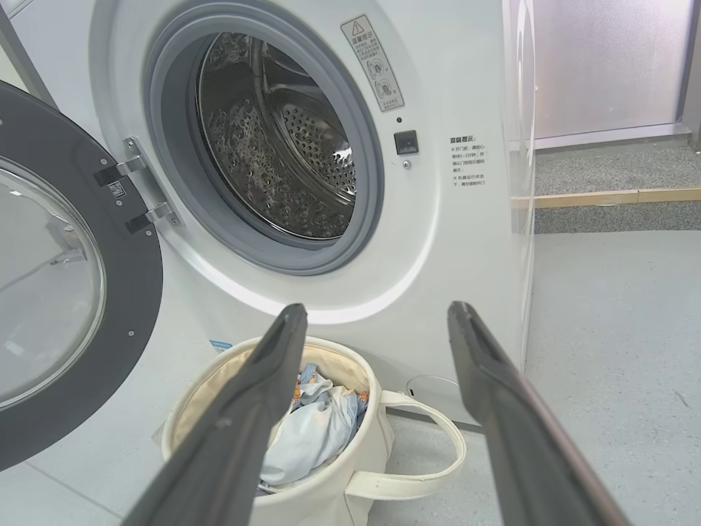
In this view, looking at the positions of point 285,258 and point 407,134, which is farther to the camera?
point 285,258

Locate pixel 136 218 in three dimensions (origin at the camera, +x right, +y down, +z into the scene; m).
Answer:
(-0.312, -0.066, 0.544)

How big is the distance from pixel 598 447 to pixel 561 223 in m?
0.653

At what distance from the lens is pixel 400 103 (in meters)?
0.342

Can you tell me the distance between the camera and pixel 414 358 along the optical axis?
1.723 ft

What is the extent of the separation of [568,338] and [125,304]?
783 mm

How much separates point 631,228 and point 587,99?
1.497 feet

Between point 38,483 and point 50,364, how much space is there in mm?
480

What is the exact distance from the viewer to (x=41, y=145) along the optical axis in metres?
0.440

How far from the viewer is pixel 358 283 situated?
1.688 feet

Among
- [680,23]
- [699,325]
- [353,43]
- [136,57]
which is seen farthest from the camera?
[680,23]

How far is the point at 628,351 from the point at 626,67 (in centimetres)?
88.3

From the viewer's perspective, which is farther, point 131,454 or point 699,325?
point 131,454

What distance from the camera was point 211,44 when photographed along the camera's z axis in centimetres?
49.0

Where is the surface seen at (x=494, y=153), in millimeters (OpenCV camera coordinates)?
(129, -98, 314)

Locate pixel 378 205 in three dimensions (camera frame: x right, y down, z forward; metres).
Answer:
(0.033, -0.068, 0.423)

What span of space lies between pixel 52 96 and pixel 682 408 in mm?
1049

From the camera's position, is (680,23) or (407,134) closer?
(407,134)

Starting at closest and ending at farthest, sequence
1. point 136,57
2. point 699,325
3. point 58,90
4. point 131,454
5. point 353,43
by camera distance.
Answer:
point 353,43
point 136,57
point 58,90
point 699,325
point 131,454

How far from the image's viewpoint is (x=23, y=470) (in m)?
0.784

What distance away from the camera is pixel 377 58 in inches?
12.88

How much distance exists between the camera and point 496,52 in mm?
272

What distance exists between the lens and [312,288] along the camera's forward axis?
566 mm
